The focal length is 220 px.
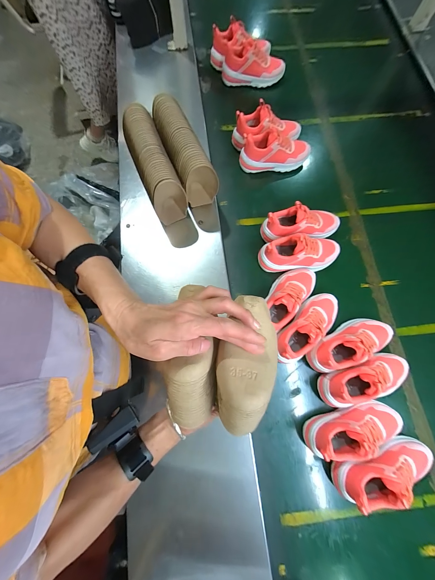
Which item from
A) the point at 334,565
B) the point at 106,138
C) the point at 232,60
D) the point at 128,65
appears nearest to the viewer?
the point at 334,565

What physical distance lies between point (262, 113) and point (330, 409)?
30.88 inches

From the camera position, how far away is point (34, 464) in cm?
17.0

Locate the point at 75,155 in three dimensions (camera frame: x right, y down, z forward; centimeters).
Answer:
(-91.2, -86.8, 144.4)

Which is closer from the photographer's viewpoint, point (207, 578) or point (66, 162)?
point (207, 578)

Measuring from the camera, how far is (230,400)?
0.24 metres

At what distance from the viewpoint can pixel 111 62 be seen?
1.01 m

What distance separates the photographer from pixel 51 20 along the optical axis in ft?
2.66

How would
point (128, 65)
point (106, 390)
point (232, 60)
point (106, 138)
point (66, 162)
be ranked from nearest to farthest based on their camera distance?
point (106, 390) → point (232, 60) → point (128, 65) → point (106, 138) → point (66, 162)

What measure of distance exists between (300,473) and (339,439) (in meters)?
0.11

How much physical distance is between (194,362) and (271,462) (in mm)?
399

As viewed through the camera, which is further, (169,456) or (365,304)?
(365,304)

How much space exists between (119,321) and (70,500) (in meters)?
0.23

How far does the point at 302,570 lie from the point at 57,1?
1752 millimetres

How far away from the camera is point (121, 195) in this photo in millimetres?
640

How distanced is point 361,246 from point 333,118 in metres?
0.44

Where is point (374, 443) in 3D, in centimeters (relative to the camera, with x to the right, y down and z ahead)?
(29.8, 29.3, 42.7)

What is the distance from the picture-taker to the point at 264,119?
62.0 cm

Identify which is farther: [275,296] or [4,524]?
[275,296]

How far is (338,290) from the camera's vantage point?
1.943ft

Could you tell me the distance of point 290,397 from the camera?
0.52m

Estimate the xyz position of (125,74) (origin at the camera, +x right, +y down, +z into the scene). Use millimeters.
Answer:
(-350, -824, 856)

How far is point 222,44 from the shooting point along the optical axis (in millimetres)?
716
